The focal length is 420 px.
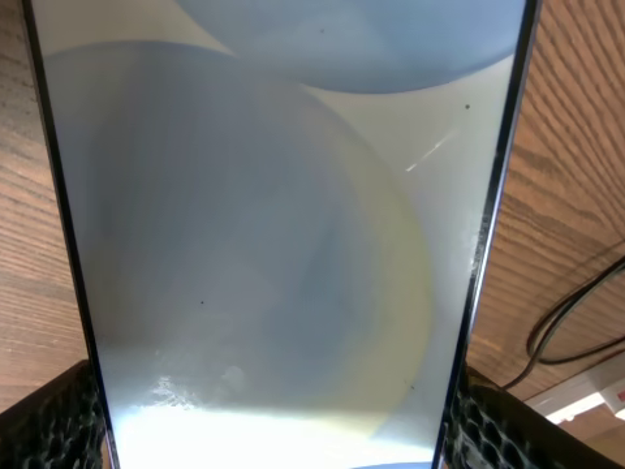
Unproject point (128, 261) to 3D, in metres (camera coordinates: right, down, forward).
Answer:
(-0.034, 0.005, 0.076)

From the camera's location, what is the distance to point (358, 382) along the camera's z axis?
0.282 feet

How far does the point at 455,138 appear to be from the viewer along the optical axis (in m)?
0.07

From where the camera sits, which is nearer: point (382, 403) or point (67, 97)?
point (67, 97)

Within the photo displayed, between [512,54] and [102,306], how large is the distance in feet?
0.27

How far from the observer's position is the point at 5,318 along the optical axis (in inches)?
7.92

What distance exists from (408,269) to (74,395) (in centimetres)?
6.5

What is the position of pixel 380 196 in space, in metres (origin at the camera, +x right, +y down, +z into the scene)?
(0.011, -0.006, 0.072)

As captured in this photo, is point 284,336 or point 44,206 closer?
point 284,336

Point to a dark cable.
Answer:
(589, 287)

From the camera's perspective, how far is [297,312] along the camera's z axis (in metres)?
0.08

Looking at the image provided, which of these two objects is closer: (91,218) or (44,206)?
(91,218)

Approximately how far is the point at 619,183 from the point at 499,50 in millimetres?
234

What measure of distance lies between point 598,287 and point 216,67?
1.210 ft

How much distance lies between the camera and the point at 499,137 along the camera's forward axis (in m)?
0.07

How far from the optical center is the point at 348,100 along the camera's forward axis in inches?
2.60

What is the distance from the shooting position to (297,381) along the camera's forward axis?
0.281 ft

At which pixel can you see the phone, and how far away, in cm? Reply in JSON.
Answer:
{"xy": [283, 235], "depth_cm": 7.4}

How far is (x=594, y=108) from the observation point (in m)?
0.20
